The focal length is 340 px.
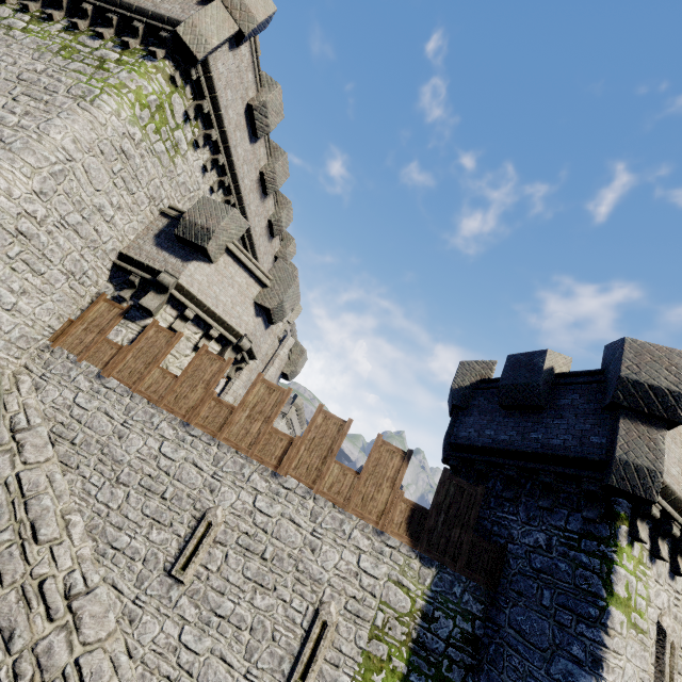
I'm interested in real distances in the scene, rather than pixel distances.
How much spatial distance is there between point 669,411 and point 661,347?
1.58m

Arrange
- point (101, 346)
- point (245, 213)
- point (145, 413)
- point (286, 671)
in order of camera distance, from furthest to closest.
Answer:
point (245, 213) > point (101, 346) > point (145, 413) > point (286, 671)

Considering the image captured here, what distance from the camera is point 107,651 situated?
287 inches

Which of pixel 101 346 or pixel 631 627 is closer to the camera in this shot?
pixel 631 627

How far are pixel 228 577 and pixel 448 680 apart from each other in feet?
17.8

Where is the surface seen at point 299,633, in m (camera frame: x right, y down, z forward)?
(-0.93, 6.64, 7.75)

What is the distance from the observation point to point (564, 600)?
23.5 ft

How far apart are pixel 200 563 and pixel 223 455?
2.49 metres

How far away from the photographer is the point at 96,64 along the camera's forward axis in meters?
9.91

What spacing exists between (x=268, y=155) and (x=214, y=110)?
407 centimetres

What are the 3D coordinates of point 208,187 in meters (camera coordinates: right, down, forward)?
(-5.45, -6.32, 14.00)

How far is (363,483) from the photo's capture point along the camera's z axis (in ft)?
30.1

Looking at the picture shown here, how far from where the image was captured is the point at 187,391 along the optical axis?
394 inches

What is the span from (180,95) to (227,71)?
2.06 meters

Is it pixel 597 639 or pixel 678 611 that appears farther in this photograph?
pixel 678 611

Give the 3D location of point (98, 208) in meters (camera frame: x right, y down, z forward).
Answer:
(-7.22, -3.95, 10.16)

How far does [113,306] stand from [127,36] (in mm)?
8417

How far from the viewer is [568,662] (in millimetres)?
6566

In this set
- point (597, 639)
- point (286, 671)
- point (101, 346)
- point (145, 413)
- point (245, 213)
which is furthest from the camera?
point (245, 213)

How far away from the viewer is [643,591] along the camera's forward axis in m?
7.14

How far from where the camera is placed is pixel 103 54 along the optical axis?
33.3 feet

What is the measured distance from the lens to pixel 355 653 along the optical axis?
7.65m
